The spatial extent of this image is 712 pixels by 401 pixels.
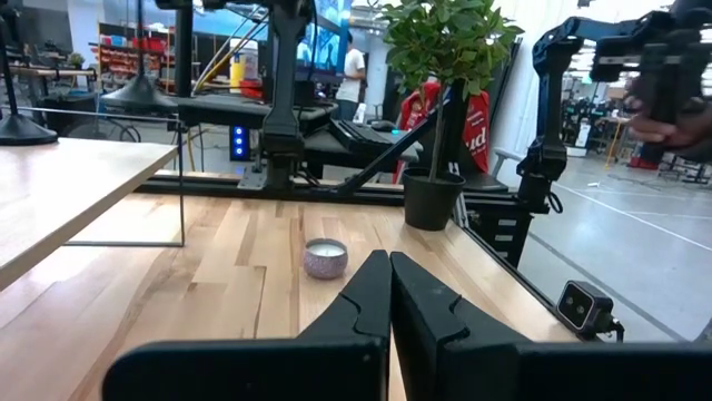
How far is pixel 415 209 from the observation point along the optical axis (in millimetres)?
845

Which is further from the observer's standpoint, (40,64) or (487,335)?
(40,64)

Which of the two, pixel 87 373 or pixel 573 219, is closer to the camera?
pixel 87 373

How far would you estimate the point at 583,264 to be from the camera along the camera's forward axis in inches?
100.29

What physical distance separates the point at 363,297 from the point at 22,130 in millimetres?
578

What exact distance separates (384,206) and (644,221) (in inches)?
150.58

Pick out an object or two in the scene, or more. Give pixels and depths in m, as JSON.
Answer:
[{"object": "plant", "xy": [445, 67], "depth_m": 0.704}]

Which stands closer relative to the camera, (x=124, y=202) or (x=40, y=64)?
(x=124, y=202)

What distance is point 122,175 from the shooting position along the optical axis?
37.9 centimetres

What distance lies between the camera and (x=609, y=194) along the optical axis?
4.25m

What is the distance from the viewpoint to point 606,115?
450.0cm

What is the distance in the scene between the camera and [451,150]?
0.88 meters

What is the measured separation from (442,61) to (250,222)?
1.653ft

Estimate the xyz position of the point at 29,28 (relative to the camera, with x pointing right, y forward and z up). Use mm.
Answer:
(-2973, 3230, 1595)

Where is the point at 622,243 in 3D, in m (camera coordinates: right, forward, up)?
(2.216, 2.997, -0.321)

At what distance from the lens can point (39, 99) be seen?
3.17 m

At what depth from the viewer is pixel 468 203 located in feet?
3.38

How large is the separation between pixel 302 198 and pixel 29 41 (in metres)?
3.92
